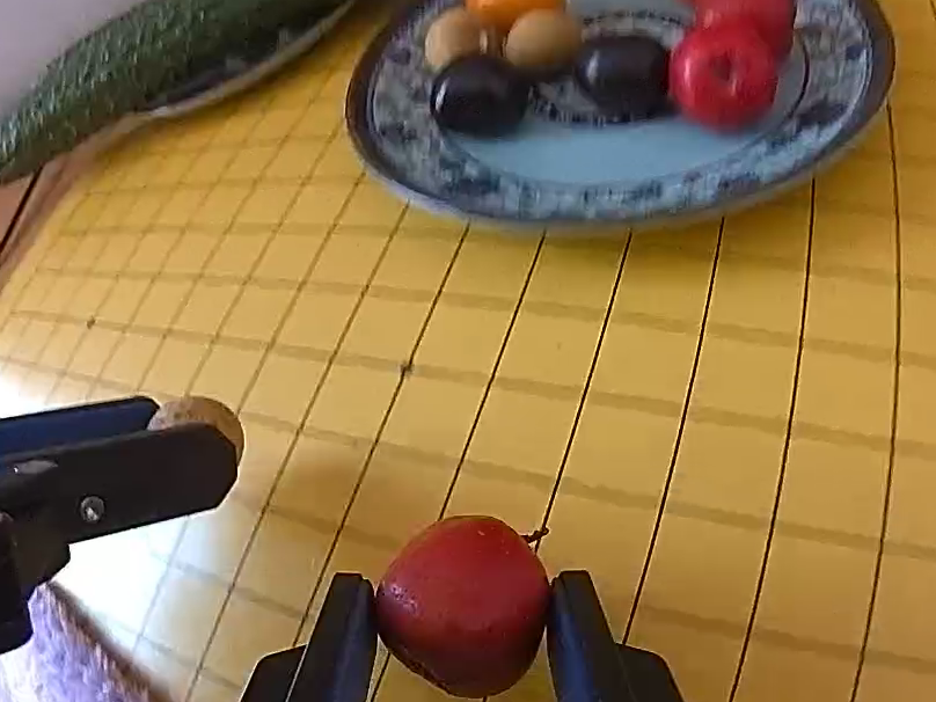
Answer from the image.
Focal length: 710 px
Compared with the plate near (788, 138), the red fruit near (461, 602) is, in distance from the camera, closer.
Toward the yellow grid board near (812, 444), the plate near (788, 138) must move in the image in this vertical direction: down.
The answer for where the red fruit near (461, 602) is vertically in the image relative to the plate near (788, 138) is down.
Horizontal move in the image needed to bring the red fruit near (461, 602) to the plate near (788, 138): right.
